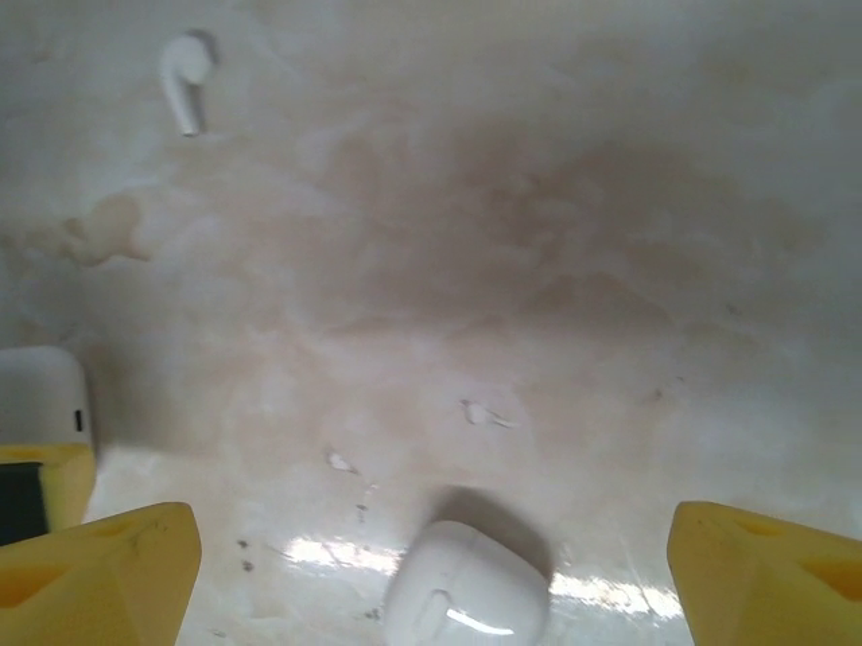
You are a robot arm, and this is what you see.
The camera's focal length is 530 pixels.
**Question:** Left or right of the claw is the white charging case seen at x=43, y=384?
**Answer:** With respect to the fingers, the white charging case seen at x=43, y=384 is located on the left.

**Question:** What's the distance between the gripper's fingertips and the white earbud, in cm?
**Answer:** The gap from the gripper tips to the white earbud is around 18.2 cm.

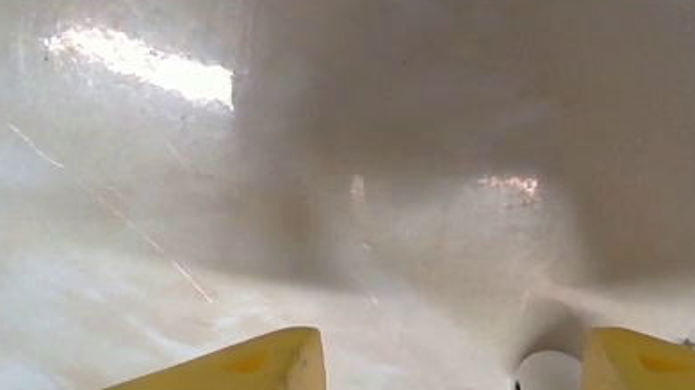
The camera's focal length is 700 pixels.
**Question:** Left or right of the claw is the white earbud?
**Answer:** With respect to the fingers, the white earbud is located on the right.

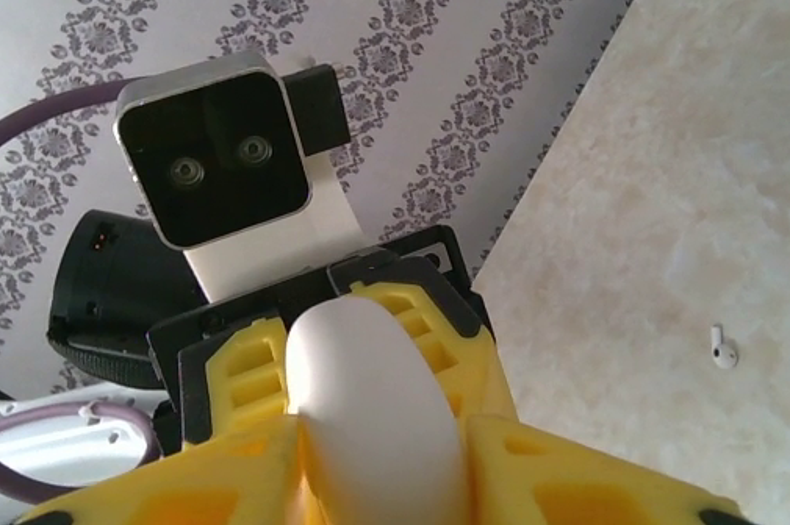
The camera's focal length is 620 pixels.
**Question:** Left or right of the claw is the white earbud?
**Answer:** With respect to the fingers, the white earbud is located on the right.

